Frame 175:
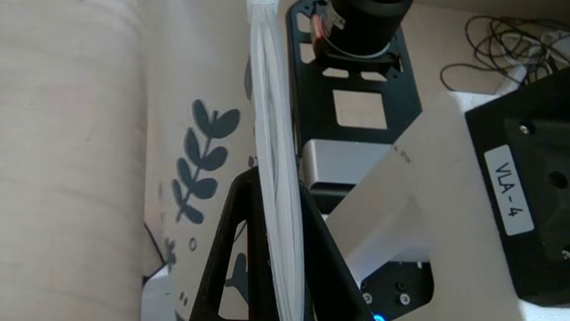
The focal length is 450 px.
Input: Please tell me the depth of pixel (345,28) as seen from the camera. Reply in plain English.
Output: Estimated at 51.8 centimeters.
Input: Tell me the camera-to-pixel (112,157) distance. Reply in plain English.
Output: The depth is 24.8 centimeters.
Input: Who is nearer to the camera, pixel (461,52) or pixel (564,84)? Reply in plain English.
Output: pixel (564,84)
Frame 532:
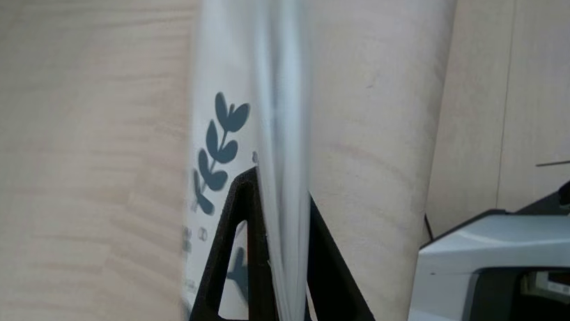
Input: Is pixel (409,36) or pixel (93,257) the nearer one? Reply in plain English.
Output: That's pixel (93,257).
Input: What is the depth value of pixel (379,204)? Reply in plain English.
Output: Close to 19.9 centimeters.
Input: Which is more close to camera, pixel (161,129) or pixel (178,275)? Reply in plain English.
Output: Pixel (178,275) is closest.
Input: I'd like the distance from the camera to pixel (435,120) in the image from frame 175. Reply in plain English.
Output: I'd say 25.2 centimeters.
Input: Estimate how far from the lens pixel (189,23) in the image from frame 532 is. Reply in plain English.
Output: Approximately 26.8 centimeters.
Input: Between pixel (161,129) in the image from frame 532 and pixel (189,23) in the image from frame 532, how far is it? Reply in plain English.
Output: Approximately 7.4 centimeters.
